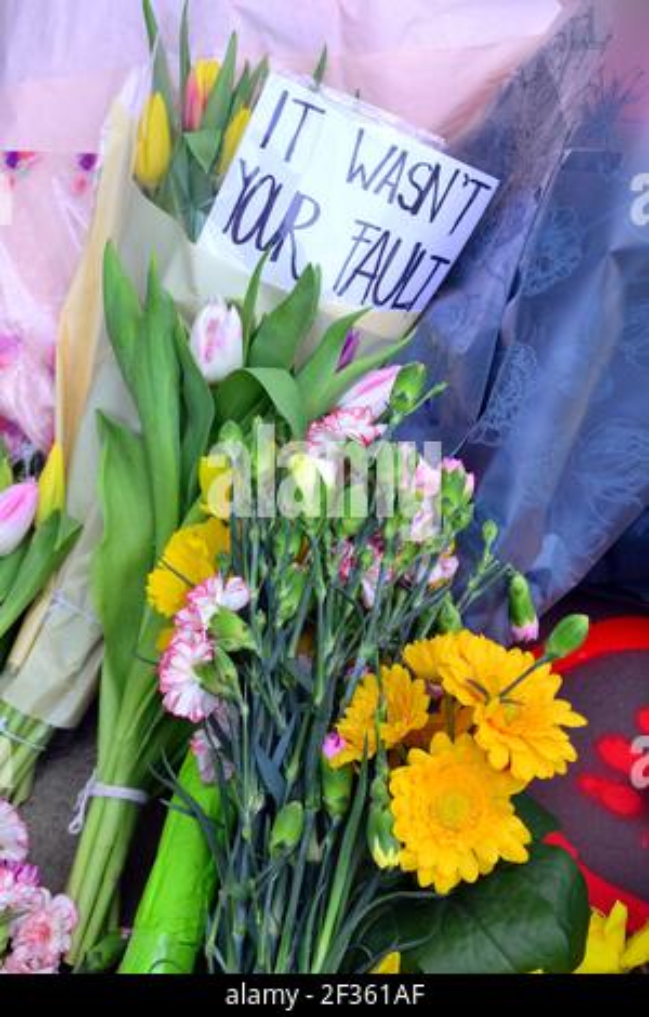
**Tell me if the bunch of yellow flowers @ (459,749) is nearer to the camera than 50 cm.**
no

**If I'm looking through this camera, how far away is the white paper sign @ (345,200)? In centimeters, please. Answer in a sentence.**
From where the picture was taken, the white paper sign @ (345,200) is about 114.5 cm away.

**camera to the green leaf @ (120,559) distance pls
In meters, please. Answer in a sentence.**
The depth of the green leaf @ (120,559) is 1.152 m.

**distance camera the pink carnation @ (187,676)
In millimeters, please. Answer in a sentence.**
The distance from the camera to the pink carnation @ (187,676) is 990 mm.

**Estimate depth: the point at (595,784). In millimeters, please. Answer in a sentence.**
Measured from the camera, the point at (595,784) is 1208 mm away.

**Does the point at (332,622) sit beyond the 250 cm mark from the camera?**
no

